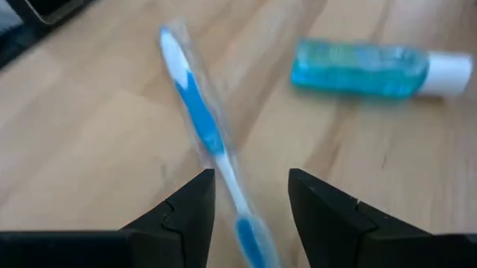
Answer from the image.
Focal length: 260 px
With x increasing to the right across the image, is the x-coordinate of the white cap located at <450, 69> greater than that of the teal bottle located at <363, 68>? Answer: Yes.
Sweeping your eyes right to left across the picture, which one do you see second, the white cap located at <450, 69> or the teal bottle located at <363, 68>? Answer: The teal bottle.
